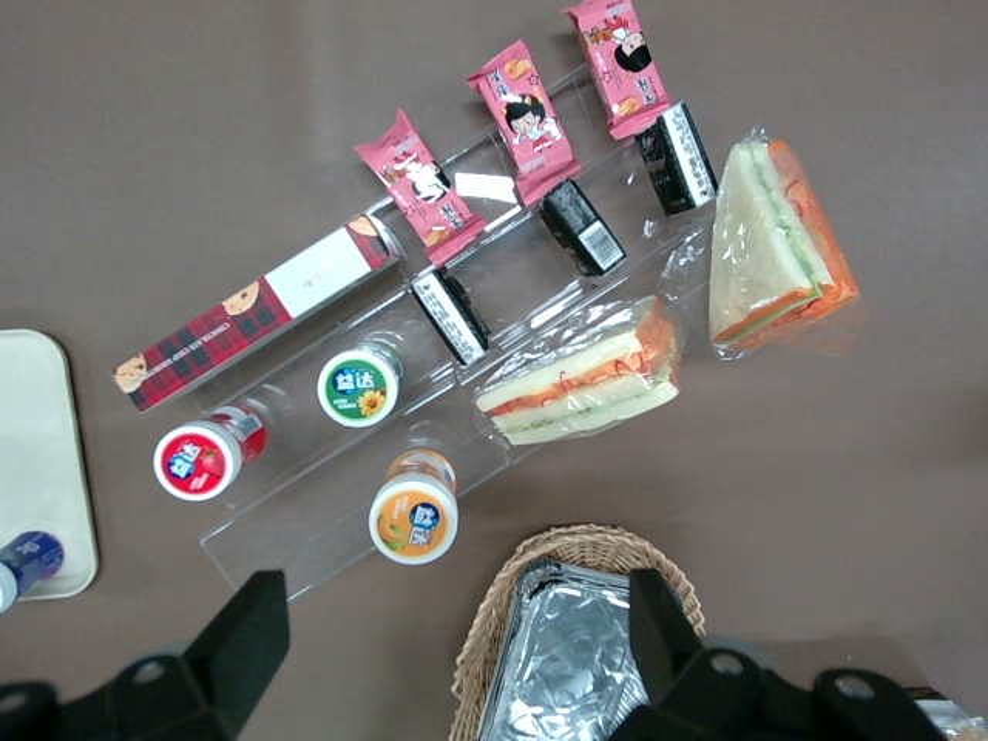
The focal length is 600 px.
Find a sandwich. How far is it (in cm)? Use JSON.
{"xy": [780, 277], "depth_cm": 34.8}
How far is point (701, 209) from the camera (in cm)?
48.7
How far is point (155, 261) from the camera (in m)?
0.560
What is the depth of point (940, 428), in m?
0.627
